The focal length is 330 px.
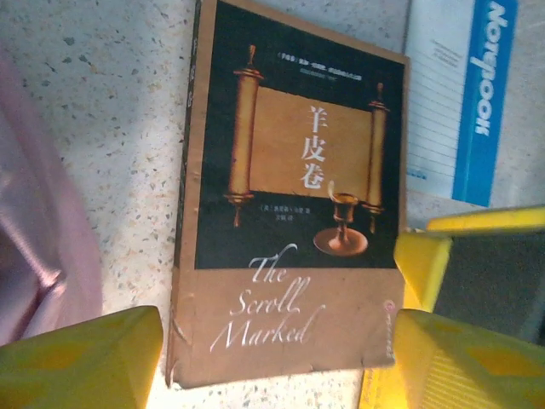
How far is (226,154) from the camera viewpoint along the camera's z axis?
176 mm

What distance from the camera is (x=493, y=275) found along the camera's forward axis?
121mm

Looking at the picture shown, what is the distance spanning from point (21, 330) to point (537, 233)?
180mm

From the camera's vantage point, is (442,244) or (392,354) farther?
(392,354)

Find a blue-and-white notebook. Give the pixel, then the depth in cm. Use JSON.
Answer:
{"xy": [464, 94], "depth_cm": 28.8}

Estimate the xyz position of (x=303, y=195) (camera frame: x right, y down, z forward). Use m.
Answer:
(0.018, -0.005, 0.197)

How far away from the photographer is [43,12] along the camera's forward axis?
147 mm

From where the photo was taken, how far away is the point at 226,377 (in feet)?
0.591

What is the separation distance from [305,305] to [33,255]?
0.141 m

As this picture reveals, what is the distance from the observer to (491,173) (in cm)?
31.5

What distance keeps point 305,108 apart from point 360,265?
104 mm

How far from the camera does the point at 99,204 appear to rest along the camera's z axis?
6.32 inches

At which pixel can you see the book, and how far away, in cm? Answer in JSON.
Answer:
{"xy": [289, 196], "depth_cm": 19.3}

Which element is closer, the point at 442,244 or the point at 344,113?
the point at 442,244

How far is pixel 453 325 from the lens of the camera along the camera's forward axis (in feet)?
0.257

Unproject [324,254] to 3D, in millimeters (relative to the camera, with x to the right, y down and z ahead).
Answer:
(32, 31, 203)

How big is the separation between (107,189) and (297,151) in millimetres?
104

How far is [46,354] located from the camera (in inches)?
2.70
